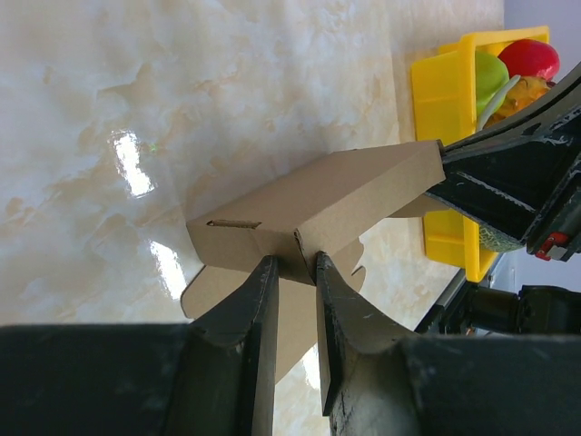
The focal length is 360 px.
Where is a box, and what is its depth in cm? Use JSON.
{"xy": [315, 209], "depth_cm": 15.0}
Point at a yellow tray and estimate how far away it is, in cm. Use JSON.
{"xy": [442, 77], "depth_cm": 32.6}
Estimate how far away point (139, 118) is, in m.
0.163
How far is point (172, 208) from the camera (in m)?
0.180
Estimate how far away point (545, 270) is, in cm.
74.1
